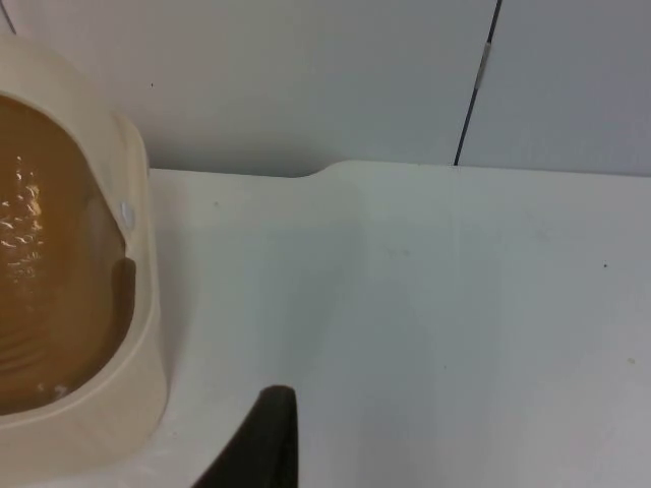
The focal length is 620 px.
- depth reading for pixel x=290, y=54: 52 centimetres
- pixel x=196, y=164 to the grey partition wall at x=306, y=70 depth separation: 12 centimetres
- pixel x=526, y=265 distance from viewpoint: 56 centimetres
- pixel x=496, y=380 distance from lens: 49 centimetres
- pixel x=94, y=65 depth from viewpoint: 55 centimetres
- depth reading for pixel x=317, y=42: 51 centimetres
